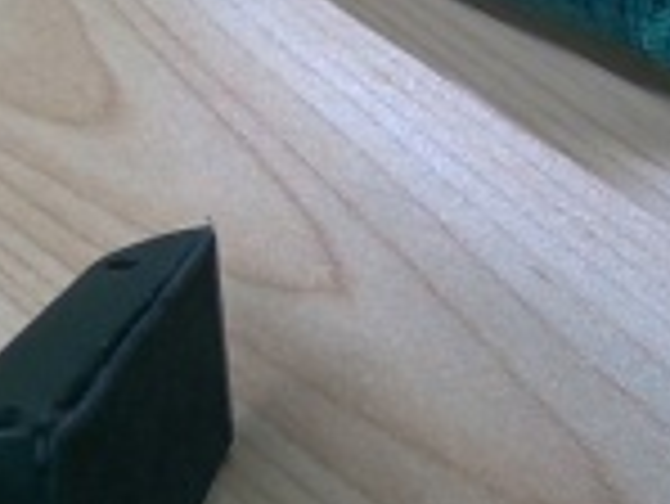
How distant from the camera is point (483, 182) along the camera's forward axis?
118 millimetres

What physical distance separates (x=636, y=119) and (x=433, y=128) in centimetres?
2.6

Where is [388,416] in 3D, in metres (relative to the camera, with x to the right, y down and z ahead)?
(0.006, 0.018, 0.106)

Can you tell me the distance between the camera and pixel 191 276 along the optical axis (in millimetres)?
84

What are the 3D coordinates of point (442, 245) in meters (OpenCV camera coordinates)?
(0.013, -0.001, 0.115)

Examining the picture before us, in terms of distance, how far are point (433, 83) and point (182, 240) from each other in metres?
0.05

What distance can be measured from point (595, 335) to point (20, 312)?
0.216ft

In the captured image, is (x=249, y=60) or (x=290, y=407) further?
(x=249, y=60)

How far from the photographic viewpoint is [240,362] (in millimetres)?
112

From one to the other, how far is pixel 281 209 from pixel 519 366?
0.04 metres

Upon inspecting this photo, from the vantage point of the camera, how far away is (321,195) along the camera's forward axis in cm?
12.0

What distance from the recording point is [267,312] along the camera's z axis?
11.4 centimetres

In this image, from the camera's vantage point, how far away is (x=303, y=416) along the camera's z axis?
10.8 centimetres

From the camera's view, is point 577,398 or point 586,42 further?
point 586,42

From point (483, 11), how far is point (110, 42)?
50 mm

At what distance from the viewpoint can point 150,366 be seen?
7.6 cm

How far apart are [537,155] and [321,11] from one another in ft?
0.12

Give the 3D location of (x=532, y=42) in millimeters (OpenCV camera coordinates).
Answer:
(26, -28, 127)

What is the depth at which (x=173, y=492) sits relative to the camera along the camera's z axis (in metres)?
0.08

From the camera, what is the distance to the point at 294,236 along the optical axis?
0.12 metres
